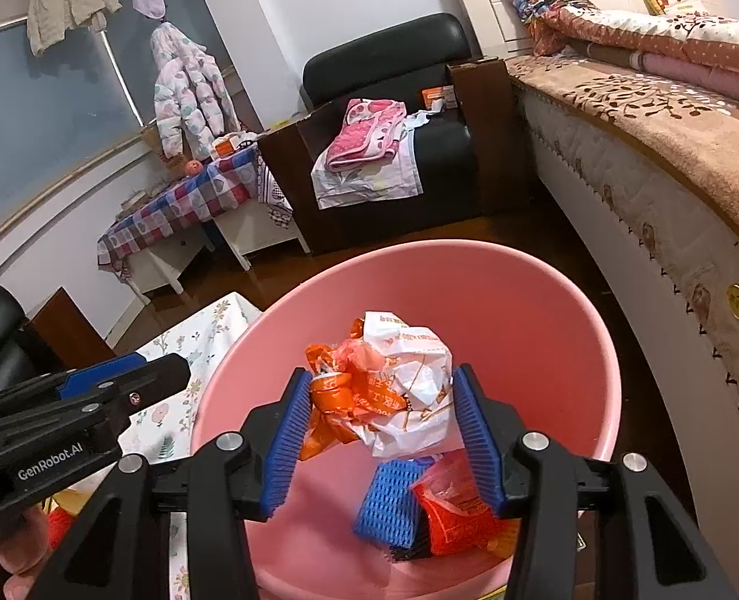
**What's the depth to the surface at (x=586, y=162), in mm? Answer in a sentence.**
The surface at (x=586, y=162) has a depth from the camera of 583 mm.

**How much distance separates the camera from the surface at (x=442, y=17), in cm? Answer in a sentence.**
Along the camera's viewing axis, the surface at (x=442, y=17) is 120.5 cm out.

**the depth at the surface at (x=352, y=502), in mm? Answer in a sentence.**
The surface at (x=352, y=502) has a depth from the camera of 288 mm.

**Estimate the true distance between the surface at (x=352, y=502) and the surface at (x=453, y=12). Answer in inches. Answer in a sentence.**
The surface at (x=352, y=502) and the surface at (x=453, y=12) sit about 74.8 in from each other.

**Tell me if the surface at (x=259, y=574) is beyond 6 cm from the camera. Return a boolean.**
true

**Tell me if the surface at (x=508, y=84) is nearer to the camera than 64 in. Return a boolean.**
true

